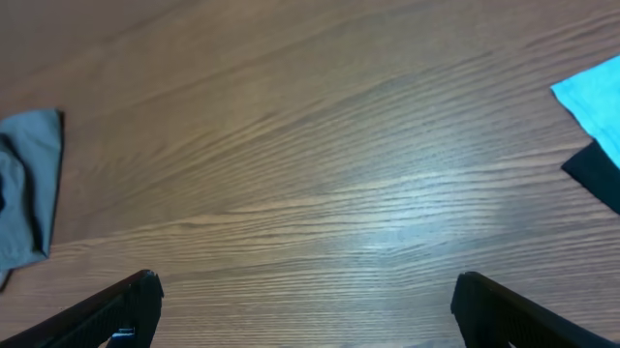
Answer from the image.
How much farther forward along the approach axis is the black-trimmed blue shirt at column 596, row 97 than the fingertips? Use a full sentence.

The forward offset of the black-trimmed blue shirt at column 596, row 97 from the gripper's fingertips along the approach axis is 22.7 cm.

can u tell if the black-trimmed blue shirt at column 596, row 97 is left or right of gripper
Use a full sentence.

Horizontally, the black-trimmed blue shirt at column 596, row 97 is offset from the gripper to the right.

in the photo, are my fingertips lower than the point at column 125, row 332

No.

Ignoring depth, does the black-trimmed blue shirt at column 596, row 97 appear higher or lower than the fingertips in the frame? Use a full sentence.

The black-trimmed blue shirt at column 596, row 97 is higher in the frame.

